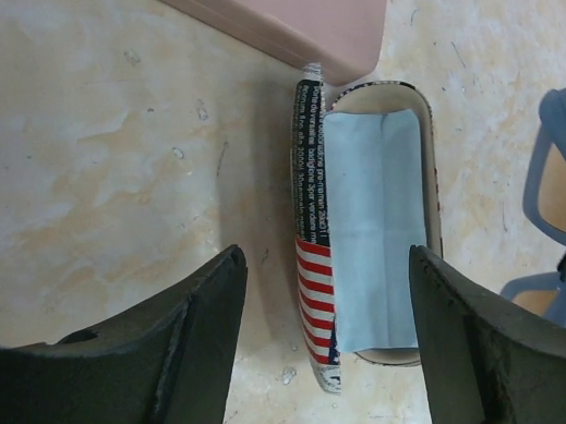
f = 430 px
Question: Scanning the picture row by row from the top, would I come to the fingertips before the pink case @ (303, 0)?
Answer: No

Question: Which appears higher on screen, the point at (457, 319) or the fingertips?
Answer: The fingertips

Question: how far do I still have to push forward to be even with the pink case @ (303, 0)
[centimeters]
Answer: About 13.7 centimeters

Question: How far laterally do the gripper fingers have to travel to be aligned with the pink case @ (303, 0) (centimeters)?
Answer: Left 1.3 centimeters

